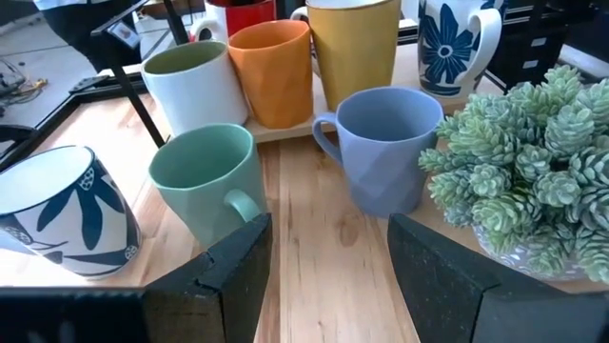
> Panning which way, left or right, would bring the green mug near (206, 171) through the centre of the view before it exits?
left
> Which way should the camera pan to push the green mug near (206, 171) out of the frame as quickly as possible: right or left?
right
